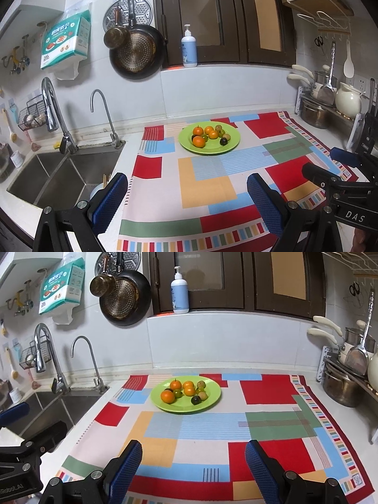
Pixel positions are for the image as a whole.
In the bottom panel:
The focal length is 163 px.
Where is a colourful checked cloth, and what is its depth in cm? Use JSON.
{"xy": [199, 445], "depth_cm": 33.8}
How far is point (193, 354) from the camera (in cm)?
59.6
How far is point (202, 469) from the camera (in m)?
0.29
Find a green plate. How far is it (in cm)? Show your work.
Position in the image: (212, 400)
Opposite edges: (150, 396), (221, 393)
Apparent size = √((221 - 150)² + (396 - 393)²) = 71 px
True size ≈ 21.7 cm
Distance from the camera = focal length × true size / apparent size = 163 × 21.7 / 71 = 49.8 cm
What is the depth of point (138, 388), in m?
0.58
